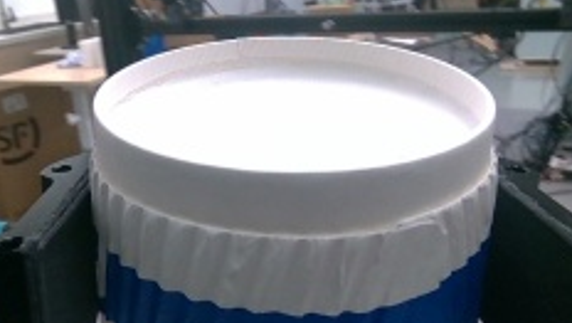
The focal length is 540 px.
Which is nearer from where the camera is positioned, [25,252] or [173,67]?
[25,252]

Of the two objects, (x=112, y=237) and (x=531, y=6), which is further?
(x=531, y=6)

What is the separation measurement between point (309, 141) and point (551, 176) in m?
3.319

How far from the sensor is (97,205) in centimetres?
8.1

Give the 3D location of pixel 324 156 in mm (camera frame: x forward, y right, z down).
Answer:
(68, 5, -1)

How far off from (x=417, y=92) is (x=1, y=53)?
3257 mm

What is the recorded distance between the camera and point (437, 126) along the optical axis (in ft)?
0.264

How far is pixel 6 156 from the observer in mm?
2484

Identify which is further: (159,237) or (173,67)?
(173,67)

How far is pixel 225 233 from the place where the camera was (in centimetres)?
6.6

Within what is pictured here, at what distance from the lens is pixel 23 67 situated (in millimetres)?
2989

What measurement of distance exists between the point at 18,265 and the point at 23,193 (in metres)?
2.826

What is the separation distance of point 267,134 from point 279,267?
19mm

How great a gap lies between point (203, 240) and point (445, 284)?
0.112ft

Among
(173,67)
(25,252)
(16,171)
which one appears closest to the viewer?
(25,252)

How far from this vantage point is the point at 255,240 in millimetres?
66

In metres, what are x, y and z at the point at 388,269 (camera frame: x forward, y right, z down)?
(0.070, 0.013, 0.014)

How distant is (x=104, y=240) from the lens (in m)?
0.080

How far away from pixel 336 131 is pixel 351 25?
114.8 cm

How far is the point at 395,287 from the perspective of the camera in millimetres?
71

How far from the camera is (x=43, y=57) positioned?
3069mm

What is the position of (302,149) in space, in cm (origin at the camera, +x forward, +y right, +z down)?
(7.0, 0.2, -0.2)

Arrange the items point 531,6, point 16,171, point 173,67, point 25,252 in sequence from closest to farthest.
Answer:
point 25,252, point 173,67, point 531,6, point 16,171
